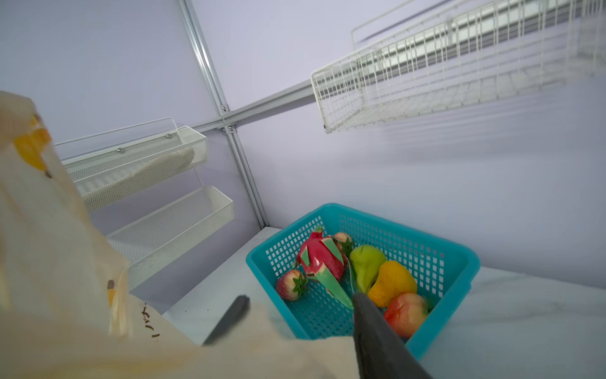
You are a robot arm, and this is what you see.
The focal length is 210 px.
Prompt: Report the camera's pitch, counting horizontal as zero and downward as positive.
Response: about 20 deg

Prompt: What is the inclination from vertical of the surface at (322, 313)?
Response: about 87 deg

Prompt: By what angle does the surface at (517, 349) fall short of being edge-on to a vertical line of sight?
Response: about 90 deg

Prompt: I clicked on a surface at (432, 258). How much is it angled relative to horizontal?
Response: about 76 deg

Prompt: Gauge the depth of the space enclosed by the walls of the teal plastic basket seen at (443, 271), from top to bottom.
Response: about 10 centimetres

